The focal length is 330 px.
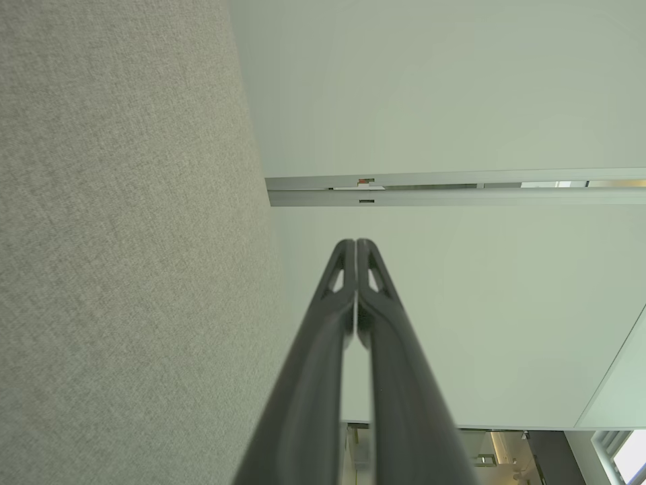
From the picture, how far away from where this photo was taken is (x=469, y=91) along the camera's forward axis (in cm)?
61.1

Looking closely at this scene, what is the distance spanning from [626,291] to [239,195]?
105.9cm

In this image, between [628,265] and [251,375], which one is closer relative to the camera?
[251,375]

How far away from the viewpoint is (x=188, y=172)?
255mm

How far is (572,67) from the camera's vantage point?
56.9cm

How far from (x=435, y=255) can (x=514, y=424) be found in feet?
2.75

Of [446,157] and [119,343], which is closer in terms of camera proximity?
[119,343]

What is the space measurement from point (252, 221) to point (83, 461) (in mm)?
250

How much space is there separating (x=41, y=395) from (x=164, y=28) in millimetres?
236

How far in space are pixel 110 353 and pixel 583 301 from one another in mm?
1085

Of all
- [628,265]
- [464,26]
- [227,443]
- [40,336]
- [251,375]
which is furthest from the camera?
[628,265]

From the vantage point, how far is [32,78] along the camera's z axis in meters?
0.14

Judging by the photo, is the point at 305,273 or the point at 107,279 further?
the point at 305,273

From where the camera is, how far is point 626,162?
64.7 centimetres

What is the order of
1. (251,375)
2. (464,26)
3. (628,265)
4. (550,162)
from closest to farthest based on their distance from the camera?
(251,375), (464,26), (550,162), (628,265)

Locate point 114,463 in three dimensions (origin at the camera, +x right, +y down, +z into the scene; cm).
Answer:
(-11.9, 12.6, 19.1)

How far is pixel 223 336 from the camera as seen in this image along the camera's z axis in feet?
1.00

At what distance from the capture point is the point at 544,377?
1.03 m

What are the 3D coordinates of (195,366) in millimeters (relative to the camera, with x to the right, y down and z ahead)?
(-99, 97, 264)

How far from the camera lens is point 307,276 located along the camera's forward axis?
88.2 centimetres

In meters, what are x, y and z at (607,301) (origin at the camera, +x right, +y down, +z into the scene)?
(0.799, 0.167, 0.846)

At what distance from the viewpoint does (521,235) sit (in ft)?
2.51

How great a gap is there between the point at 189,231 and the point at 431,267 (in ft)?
2.30
